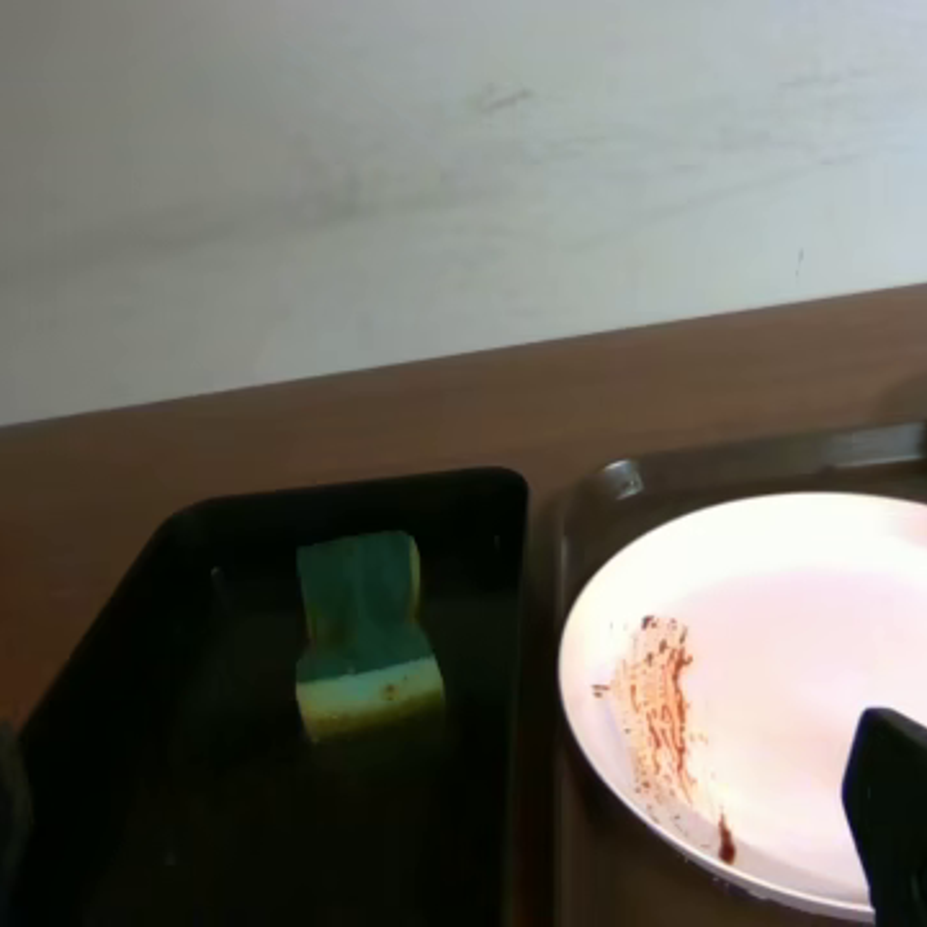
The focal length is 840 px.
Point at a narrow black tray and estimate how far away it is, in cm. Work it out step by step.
Location: (215, 822)
Edge pixels: (47, 696), (513, 696)
Size in pixels = 513 - 47 = 466 px
True size ≈ 17.5 cm
Distance = focal length · true size / size in pixels = 840 · 17.5 / 466 = 31.5 cm
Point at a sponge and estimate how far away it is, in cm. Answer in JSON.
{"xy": [369, 673], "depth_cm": 31.4}
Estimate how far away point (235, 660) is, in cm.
37.6
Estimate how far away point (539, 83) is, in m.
0.53
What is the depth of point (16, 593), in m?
0.47
